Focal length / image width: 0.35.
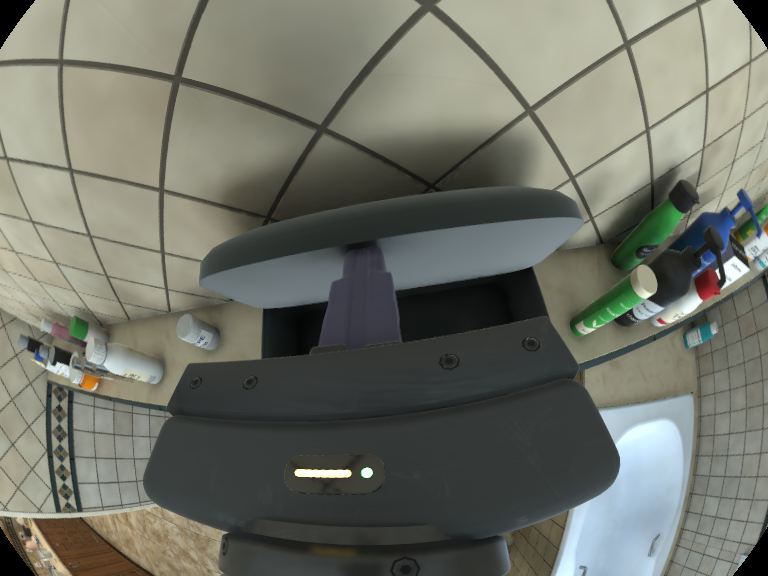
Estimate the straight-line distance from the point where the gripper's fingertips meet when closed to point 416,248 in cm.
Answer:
3.1

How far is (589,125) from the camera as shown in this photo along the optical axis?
0.15 meters

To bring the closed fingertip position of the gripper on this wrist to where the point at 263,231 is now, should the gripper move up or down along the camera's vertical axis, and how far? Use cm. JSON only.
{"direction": "up", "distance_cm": 2.1}

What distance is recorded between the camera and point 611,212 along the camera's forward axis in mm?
254

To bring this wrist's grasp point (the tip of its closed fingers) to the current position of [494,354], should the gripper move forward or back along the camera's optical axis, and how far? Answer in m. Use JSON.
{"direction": "back", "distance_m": 0.094}

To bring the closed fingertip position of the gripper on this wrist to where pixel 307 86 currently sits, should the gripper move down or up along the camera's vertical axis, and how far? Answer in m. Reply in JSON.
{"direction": "up", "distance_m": 0.102}

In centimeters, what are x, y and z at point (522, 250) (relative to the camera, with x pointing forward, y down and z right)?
(18.3, -2.8, 10.3)

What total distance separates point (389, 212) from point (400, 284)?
0.10 m

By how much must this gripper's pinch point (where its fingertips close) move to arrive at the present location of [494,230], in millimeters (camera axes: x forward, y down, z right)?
(-8, -19, 73)

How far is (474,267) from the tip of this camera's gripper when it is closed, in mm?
101

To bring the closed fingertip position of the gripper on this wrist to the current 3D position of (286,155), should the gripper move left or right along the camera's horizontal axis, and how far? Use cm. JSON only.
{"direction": "left", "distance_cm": 5.8}

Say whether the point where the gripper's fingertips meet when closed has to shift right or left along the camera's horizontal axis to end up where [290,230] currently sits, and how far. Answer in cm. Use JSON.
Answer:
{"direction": "left", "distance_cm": 4.3}

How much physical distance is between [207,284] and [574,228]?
0.832 ft

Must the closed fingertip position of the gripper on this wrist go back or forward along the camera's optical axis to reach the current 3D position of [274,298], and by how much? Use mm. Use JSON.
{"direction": "forward", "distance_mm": 67}

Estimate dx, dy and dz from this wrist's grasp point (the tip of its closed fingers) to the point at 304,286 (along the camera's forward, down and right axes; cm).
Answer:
(4.7, 1.3, -5.0)

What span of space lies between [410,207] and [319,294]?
0.12 meters

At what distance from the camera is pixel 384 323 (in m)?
0.09

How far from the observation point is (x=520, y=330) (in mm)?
62

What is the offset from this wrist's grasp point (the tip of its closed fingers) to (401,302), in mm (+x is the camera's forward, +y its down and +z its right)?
(172, 31, 31)

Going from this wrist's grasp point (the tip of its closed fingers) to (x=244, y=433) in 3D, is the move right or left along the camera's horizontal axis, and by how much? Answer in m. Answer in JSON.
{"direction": "left", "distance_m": 0.021}
